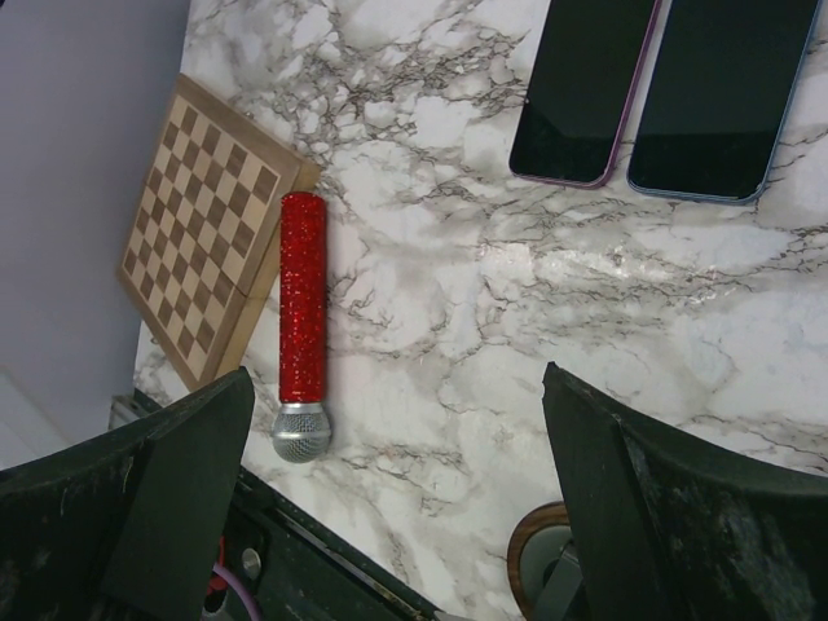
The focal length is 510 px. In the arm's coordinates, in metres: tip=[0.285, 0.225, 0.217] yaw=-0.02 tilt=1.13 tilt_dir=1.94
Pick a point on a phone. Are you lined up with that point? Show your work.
Phone: at (729, 61)
Going straight down, the gripper lands at: (615, 375)
Gap right in the picture ≈ 0.074 m
Gap up in the picture ≈ 0.166 m
Picture right, in the arm's axes = (cos(yaw), sin(yaw)) = (cos(-0.02), sin(-0.02)) = (1.000, -0.020)
Picture up, in the arm's axes = (-sin(yaw), cos(yaw)) = (0.020, 1.000)
Move = gap right × picture right + gap up × picture up = 0.074 × (1.000, -0.020) + 0.166 × (0.020, 1.000) = (0.077, 0.165) m
Target = tip + move = (0.285, 0.225) + (0.077, 0.165) = (0.362, 0.390) m
Distance to move = √(0.077² + 0.165²) = 0.182 m
Lined up (within 0.02 m)? 0.182 ≥ 0.02, so no
